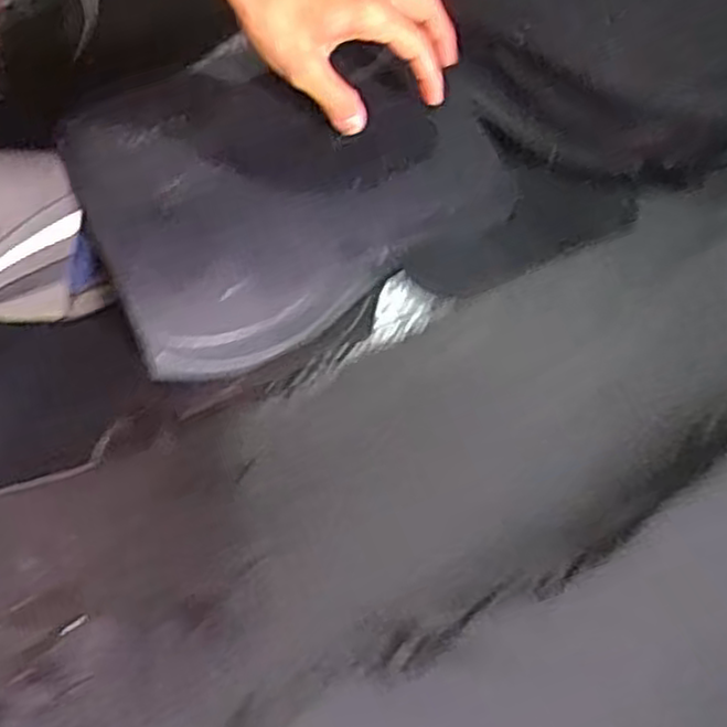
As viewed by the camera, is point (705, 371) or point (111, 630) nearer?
point (111, 630)

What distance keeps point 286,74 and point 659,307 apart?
257 mm

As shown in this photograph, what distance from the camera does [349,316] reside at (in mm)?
497

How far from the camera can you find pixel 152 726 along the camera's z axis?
413mm

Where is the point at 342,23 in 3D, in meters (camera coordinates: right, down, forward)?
(-0.011, -0.193, 0.437)

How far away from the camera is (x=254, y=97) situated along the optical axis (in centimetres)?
50.0

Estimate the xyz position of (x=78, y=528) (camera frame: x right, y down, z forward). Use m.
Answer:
(-0.156, 0.090, 0.441)

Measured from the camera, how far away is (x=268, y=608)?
0.440 m

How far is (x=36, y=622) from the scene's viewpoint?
1.375 feet

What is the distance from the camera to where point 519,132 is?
0.554 metres

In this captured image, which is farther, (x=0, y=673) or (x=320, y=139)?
(x=320, y=139)

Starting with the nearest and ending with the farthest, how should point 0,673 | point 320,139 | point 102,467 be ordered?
point 0,673 < point 102,467 < point 320,139

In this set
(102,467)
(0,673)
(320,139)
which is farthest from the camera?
(320,139)

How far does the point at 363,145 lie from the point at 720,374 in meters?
0.241

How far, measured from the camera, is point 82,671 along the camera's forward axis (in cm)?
41.6

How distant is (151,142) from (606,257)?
0.289 meters

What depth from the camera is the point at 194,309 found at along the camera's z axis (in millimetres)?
471

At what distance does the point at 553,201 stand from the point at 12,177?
341mm

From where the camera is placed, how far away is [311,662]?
1.413 ft

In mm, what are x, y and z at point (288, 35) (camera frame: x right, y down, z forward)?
(-41, -186, 435)

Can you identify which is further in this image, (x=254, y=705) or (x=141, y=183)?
(x=141, y=183)

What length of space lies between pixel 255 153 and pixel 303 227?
0.188ft

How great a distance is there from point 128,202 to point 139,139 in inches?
1.61
